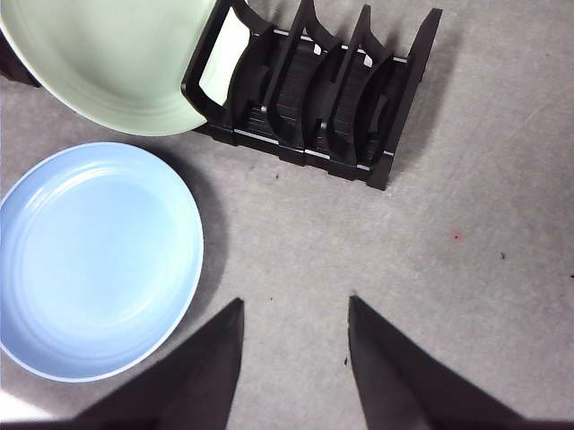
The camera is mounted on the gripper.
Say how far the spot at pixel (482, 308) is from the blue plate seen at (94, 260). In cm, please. 32.8
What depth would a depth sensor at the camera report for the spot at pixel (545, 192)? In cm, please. 33.2
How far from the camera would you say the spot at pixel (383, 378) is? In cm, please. 8.5
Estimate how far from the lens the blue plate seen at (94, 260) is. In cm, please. 35.9
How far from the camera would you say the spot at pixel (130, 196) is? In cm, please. 36.9
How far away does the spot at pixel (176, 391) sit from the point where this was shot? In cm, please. 7.4
